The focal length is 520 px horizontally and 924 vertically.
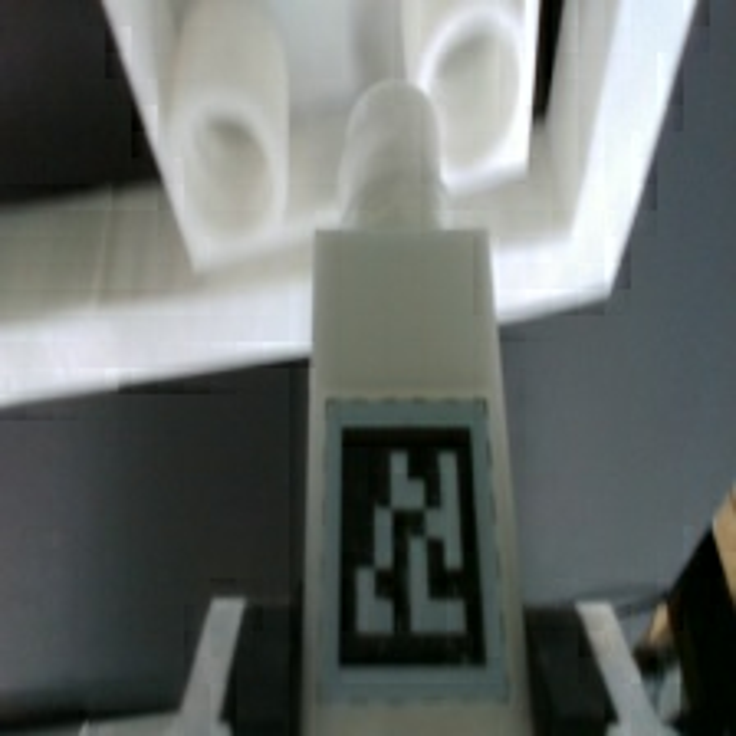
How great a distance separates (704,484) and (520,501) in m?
0.116

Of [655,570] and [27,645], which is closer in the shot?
[27,645]

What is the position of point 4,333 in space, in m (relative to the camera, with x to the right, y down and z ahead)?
(-0.115, -0.005, 0.163)

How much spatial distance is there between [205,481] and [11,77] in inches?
5.57

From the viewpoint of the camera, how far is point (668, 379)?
0.864 ft

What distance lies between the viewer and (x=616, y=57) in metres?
0.138

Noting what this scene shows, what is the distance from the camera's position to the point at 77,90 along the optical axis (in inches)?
6.38

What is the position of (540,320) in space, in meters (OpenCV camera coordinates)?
(0.075, -0.011, 0.233)

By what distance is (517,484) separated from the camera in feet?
0.979

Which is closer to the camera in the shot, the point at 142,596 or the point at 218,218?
the point at 218,218

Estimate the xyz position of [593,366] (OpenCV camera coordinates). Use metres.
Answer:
(0.107, 0.001, 0.252)

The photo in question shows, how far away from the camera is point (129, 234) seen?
0.174 m

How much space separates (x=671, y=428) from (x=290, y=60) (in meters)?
0.238

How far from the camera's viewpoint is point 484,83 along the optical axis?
155 millimetres

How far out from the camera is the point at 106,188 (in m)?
0.180

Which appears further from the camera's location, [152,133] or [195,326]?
[195,326]

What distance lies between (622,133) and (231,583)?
0.263 m

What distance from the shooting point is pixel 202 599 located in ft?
1.088

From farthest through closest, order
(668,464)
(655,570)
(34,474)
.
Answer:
1. (655,570)
2. (668,464)
3. (34,474)

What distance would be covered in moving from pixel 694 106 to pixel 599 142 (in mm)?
62

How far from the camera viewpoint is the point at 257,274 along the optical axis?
0.168 metres

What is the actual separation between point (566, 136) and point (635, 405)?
5.54 inches

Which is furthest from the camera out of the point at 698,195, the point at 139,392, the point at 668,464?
the point at 668,464
